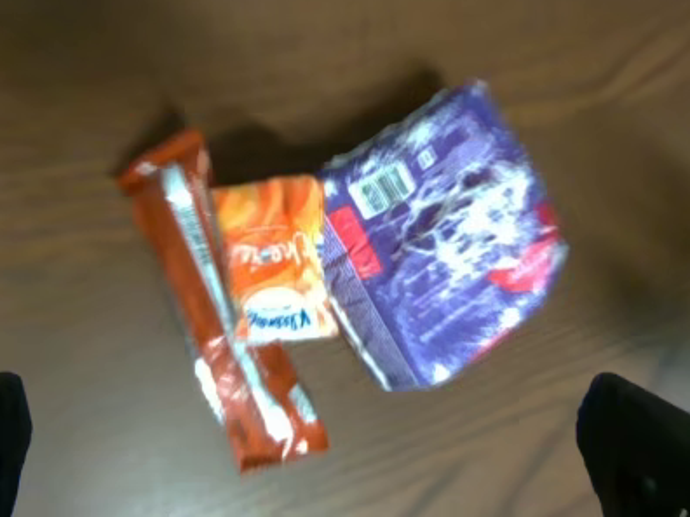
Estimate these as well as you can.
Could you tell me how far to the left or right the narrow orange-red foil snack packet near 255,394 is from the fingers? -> left by 0.021 m
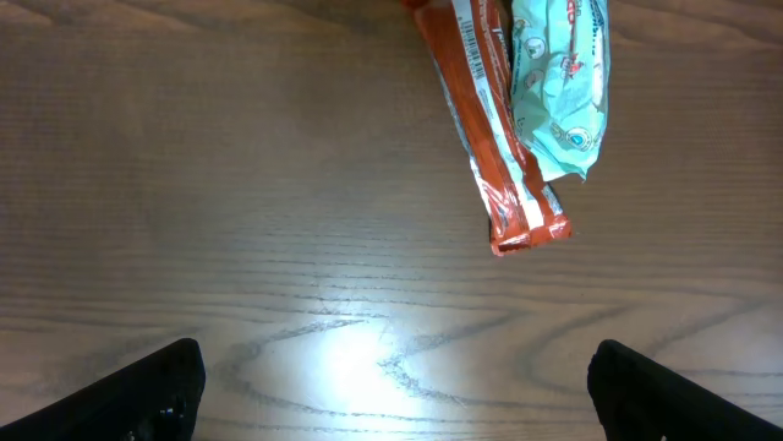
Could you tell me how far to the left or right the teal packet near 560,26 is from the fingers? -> right by 0.086 m
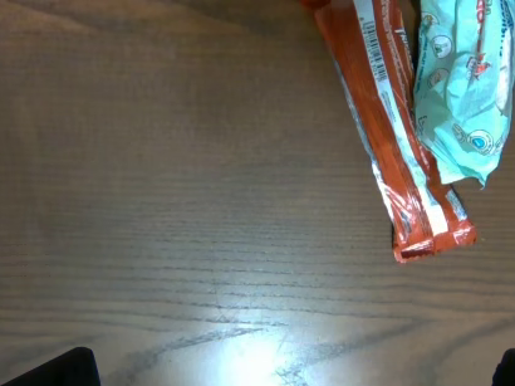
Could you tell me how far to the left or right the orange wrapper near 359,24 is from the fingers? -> right by 0.035 m
